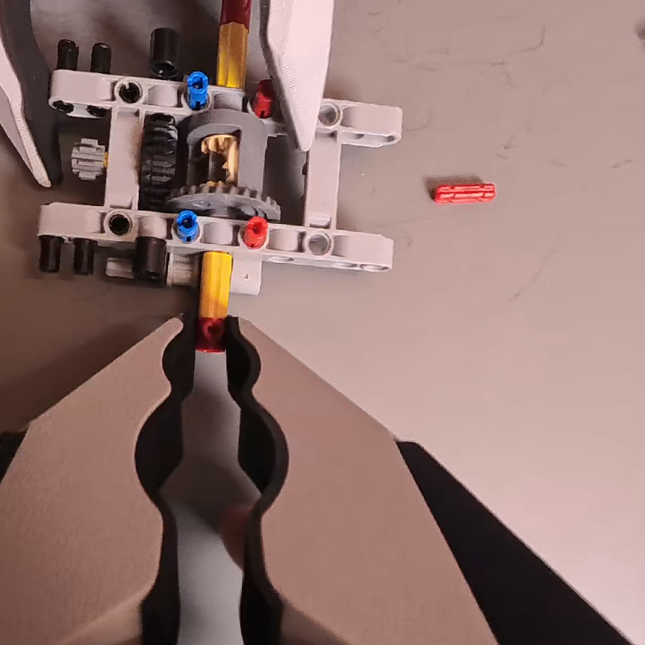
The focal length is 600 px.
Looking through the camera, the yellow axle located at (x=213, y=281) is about 142 mm away.
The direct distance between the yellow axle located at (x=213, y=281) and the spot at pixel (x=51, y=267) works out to 40 mm.
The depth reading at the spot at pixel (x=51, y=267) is 138 mm.
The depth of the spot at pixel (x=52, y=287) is 152 mm.
